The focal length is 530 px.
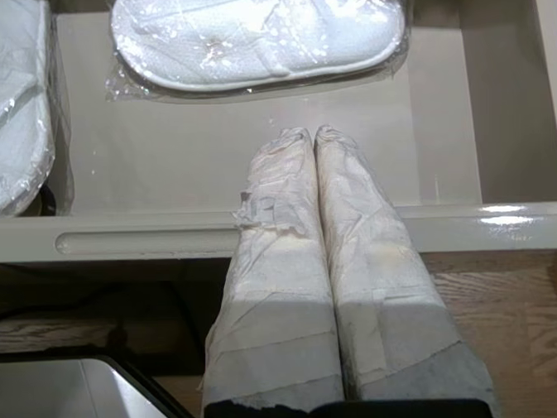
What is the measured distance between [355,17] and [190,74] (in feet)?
0.54

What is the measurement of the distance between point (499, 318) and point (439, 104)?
0.48 meters

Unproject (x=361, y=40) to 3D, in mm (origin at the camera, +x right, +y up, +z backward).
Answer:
(77, 159, -495)

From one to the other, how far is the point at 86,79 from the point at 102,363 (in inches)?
12.38

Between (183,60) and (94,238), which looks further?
(183,60)

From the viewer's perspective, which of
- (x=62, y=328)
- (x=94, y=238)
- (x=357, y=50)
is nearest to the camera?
(x=94, y=238)

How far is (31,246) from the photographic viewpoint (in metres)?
0.32

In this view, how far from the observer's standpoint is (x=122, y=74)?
0.53 meters

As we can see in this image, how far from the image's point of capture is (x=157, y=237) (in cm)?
30.4

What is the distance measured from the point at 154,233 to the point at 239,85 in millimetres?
239

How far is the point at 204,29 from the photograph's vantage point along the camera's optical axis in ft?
1.63

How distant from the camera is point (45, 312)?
0.87 metres

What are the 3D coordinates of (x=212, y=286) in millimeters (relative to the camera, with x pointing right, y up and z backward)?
(-109, -127, -884)

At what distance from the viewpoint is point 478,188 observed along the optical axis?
0.50m

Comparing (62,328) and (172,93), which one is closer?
(172,93)

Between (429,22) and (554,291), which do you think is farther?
(554,291)

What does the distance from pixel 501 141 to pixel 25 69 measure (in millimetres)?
422

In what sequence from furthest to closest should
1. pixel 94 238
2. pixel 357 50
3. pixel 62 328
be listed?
pixel 62 328, pixel 357 50, pixel 94 238

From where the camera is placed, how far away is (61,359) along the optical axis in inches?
23.91

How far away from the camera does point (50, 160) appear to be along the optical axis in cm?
45.3

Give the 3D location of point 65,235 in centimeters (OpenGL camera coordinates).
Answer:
(-12.9, -1.6, -32.2)

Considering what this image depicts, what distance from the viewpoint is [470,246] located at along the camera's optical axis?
1.084ft

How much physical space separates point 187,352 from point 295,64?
535mm
